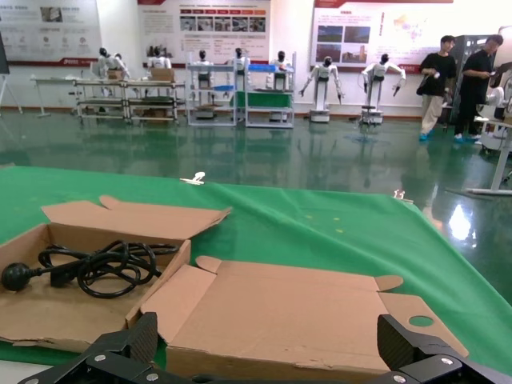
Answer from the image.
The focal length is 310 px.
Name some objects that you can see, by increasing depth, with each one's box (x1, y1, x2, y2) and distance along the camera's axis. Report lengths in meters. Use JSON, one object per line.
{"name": "brown cardboard box", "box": [141, 256, 468, 382], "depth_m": 0.347}
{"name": "brown cardboard box", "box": [0, 196, 229, 352], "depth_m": 0.384}
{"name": "black power cable", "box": [2, 240, 178, 298], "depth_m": 0.405}
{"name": "brown cardboard box", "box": [150, 68, 174, 82], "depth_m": 5.010}
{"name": "white humanoid robot", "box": [226, 48, 251, 91], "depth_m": 5.076}
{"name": "white metal rack", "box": [124, 80, 185, 123], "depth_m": 5.097}
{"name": "white humanoid robot", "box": [266, 50, 293, 122], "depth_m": 5.117}
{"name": "white humanoid robot", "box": [299, 56, 344, 122], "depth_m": 5.189}
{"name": "white humanoid robot", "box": [193, 50, 214, 119], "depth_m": 5.216}
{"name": "white humanoid robot", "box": [359, 54, 406, 126], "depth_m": 5.253}
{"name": "brown cardboard box", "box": [107, 70, 123, 81], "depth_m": 5.276}
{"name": "white metal rack", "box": [244, 52, 296, 129], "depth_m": 5.340}
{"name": "wall poster", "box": [310, 0, 453, 73], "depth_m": 5.360}
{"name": "white metal rack", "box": [185, 61, 238, 126], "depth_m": 5.378}
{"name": "wall poster", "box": [0, 0, 101, 66], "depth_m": 5.499}
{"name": "white metal rack", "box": [74, 79, 130, 121], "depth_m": 5.502}
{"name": "wall poster", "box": [138, 0, 270, 66], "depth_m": 5.615}

